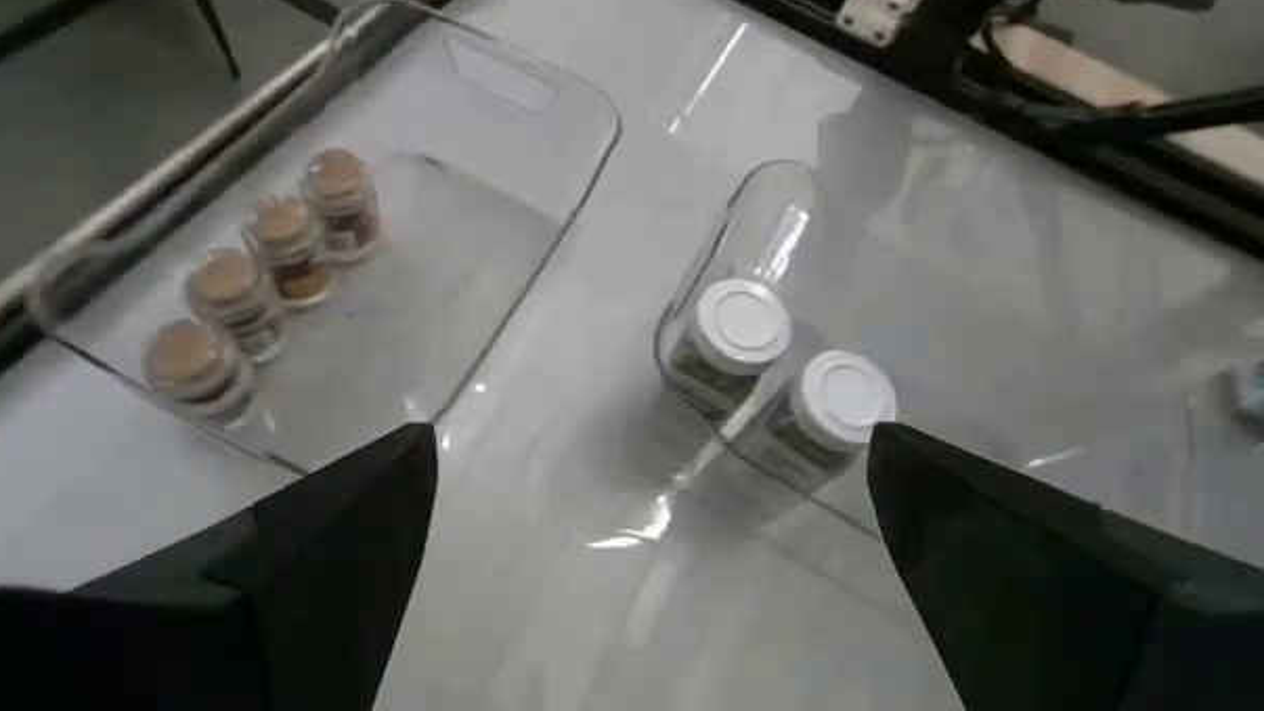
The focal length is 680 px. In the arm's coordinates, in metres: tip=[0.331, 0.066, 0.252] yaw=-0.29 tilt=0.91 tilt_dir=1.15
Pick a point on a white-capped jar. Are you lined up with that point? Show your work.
White-capped jar: at (805, 437)
Where the gripper would land, going straight down: (533, 658)
Gap right in the image ≈ 0.110 m
Gap up in the image ≈ 0.081 m
Image right, in the arm's axes = (cos(yaw), sin(yaw)) = (cos(-0.29), sin(-0.29)) = (0.958, -0.286)
Image up, in the arm's axes = (-sin(yaw), cos(yaw)) = (0.286, 0.958)
Move = gap right × image right + gap up × image up = 0.110 × (0.958, -0.286) + 0.081 × (0.286, 0.958) = (0.129, 0.046) m
New position = tip + move = (0.331, 0.066) + (0.129, 0.046) = (0.460, 0.112) m
Length of the move = √(0.129² + 0.046²) = 0.137 m
Lined up (within 0.02 m)? 0.137 ≥ 0.02, so no
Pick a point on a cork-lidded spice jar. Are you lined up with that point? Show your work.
Cork-lidded spice jar: at (338, 187)
Where the gripper would land, going straight down: (533, 658)
Gap right in the image ≈ -0.123 m
Gap up in the image ≈ 0.224 m
Image right, in the arm's axes = (cos(yaw), sin(yaw)) = (cos(-0.29), sin(-0.29)) = (0.958, -0.286)
Image up, in the arm's axes = (-sin(yaw), cos(yaw)) = (0.286, 0.958)
Move = gap right × image right + gap up × image up = -0.123 × (0.958, -0.286) + 0.224 × (0.286, 0.958) = (-0.054, 0.250) m
New position = tip + move = (0.331, 0.066) + (-0.054, 0.250) = (0.277, 0.316) m
Length of the move = √((-0.054)² + 0.250²) = 0.256 m
Lined up (within 0.02 m)? 0.256 ≥ 0.02, so no
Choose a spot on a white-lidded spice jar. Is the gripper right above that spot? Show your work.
White-lidded spice jar: at (741, 330)
Where the gripper would land, going straight down: (533, 658)
Gap right in the image ≈ 0.079 m
Gap up in the image ≈ 0.123 m
Image right, in the arm's axes = (cos(yaw), sin(yaw)) = (cos(-0.29), sin(-0.29)) = (0.958, -0.286)
Image up, in the arm's axes = (-sin(yaw), cos(yaw)) = (0.286, 0.958)
Move = gap right × image right + gap up × image up = 0.079 × (0.958, -0.286) + 0.123 × (0.286, 0.958) = (0.111, 0.095) m
New position = tip + move = (0.331, 0.066) + (0.111, 0.095) = (0.442, 0.161) m
Length of the move = √(0.111² + 0.095²) = 0.146 m
Lined up (within 0.02 m)? 0.146 ≥ 0.02, so no
